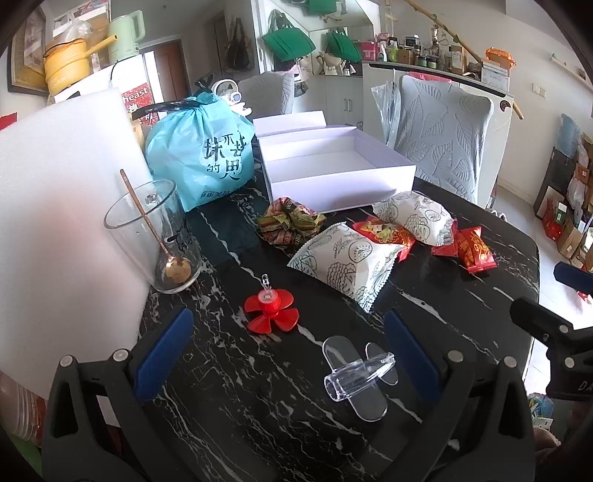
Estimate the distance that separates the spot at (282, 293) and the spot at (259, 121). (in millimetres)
The distance is about 580 mm.

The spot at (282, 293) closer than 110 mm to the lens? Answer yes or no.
No.

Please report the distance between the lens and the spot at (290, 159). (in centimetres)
The camera is 46.5 cm from the spot at (290, 159).

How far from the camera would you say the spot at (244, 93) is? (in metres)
Estimated at 0.768 m.

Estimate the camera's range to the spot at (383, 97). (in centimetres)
Around 132.8 cm.

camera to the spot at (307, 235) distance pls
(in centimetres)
The camera is 24.3 cm from the spot at (307, 235).

